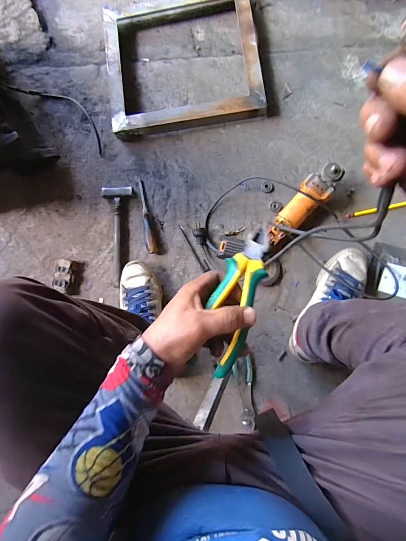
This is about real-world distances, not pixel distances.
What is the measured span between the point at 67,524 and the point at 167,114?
779 mm

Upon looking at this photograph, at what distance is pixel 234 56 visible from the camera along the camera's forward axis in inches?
30.63

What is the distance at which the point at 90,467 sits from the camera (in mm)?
243

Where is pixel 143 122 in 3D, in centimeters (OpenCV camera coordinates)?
(-15.2, -38.3, 73.5)

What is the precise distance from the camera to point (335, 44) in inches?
30.04

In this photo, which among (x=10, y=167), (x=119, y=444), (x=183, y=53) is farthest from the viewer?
(x=183, y=53)

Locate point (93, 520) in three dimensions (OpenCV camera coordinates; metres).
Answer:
(-0.089, 0.202, 0.239)

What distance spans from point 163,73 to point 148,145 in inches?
8.28

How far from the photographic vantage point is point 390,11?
763 mm

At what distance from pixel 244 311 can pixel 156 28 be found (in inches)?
35.88

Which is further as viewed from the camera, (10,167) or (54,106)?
(54,106)

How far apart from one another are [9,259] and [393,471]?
889 millimetres

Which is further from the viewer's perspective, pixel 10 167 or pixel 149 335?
pixel 10 167

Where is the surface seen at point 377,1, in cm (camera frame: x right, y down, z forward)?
(47.6, -73.4, 76.0)

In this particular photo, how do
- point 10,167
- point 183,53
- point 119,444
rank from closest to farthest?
1. point 119,444
2. point 10,167
3. point 183,53

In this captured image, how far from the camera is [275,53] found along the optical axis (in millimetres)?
772

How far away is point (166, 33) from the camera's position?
80.5 cm

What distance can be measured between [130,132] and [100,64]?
255 millimetres

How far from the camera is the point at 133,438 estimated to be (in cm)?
26.7

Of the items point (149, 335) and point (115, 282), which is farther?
point (115, 282)

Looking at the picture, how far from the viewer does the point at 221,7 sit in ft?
2.62

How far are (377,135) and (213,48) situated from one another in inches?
32.85

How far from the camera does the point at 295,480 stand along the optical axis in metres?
0.31
